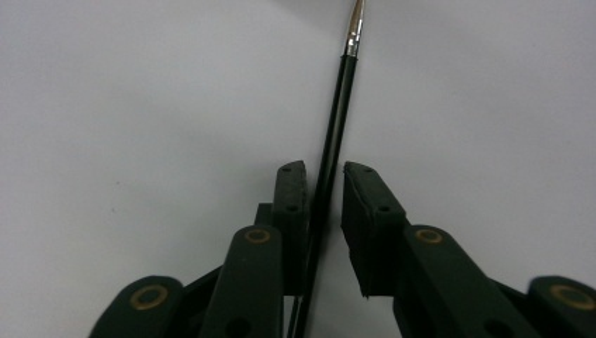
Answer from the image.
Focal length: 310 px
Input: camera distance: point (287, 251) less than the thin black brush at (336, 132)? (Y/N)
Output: Y
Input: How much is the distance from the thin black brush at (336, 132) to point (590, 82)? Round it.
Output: Looks like 10 cm.
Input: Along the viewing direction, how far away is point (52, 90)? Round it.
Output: That's 11 cm.
